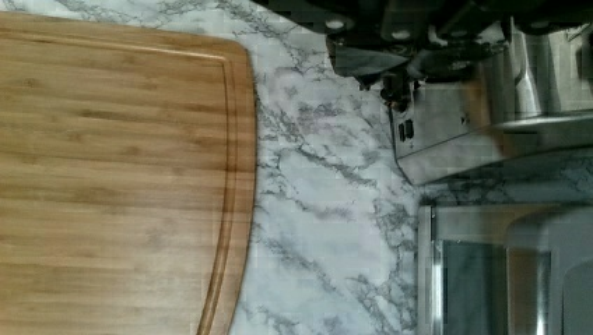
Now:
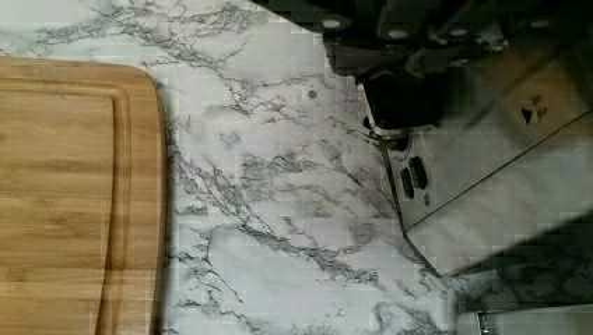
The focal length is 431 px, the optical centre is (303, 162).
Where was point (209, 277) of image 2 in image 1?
[279, 178]
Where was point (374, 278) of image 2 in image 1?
[374, 184]
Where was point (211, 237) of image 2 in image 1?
[280, 155]
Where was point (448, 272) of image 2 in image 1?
[418, 183]
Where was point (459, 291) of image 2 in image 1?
[423, 194]
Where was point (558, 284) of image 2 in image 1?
[483, 193]
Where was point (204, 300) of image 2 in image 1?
[277, 191]
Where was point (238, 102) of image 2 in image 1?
[296, 65]
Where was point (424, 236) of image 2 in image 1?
[407, 164]
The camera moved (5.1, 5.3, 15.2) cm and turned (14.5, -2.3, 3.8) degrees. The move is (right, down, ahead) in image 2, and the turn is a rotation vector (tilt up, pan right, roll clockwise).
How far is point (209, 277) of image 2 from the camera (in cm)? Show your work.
In image 1: (279, 178)
Lens distortion: small
Without the rotation = (279, 178) rotated by (-14.5, 2.3, -3.8) degrees = (301, 292)
Disparity in x = 301 - 209 = 92 px
Pixels from centre = 301 - 303 = -2 px
Depth = (focal length * move right - pixels from centre * move ahead) / disparity = (431 * 5.1 - (-2) * 15.2) / 92 = (2198.1 - (-30.4)) / 92 = 2228.5 / 92 = 24.2 cm
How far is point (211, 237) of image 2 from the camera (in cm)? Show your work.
In image 1: (280, 155)
Lens distortion: small
Without the rotation = (280, 155) rotated by (-14.5, 2.3, -3.8) degrees = (300, 267)
Disparity in x = 300 - 211 = 89 px
Pixels from centre = 300 - 303 = -3 px
Depth = (focal length * move right - pixels from centre * move ahead) / disparity = (431 * 5.1 - (-3) * 15.2) / 89 = (2198.1 - (-45.6)) / 89 = 2243.7 / 89 = 25.2 cm
